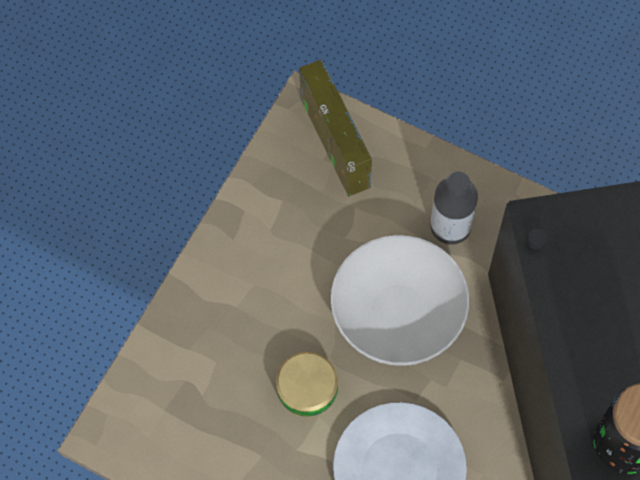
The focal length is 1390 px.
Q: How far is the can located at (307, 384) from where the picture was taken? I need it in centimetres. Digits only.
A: 190
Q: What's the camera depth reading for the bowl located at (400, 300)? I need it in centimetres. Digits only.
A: 198
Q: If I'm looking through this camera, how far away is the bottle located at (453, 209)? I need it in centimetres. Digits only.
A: 192
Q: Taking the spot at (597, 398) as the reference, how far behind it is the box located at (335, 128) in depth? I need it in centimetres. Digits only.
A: 31
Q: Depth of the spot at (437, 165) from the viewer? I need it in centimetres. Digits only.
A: 207
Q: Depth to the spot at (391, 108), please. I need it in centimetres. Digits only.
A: 295
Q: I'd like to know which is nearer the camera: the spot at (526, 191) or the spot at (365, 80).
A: spot at (526, 191)
